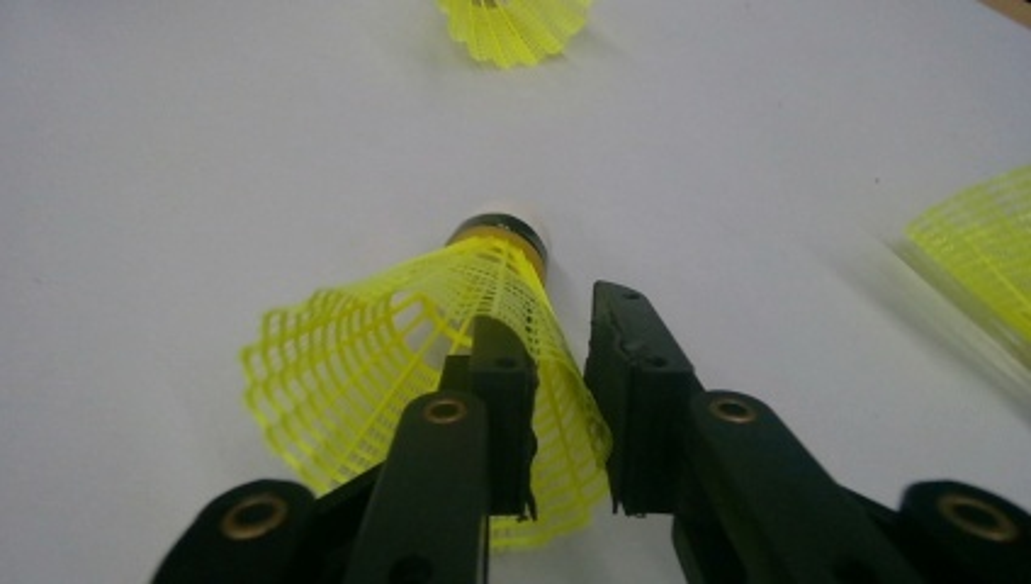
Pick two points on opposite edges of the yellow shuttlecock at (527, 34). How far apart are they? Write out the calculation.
Actual size ≈ 5.1 cm
Opposite edges: (451, 34), (572, 34)
Apparent size = 572 − 451 = 121 px
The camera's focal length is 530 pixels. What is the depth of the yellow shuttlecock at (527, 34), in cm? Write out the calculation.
Distance from the camera = focal length × actual size / apparent size = 530 × 5.1 / 121 = 22.3 cm
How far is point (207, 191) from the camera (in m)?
0.160
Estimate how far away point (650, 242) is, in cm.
16.7
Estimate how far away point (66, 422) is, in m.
0.120
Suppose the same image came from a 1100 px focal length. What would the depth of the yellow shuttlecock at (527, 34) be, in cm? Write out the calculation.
Distance from the camera = focal length × actual size / apparent size = 1100 × 5.1 / 121 = 46.4 cm
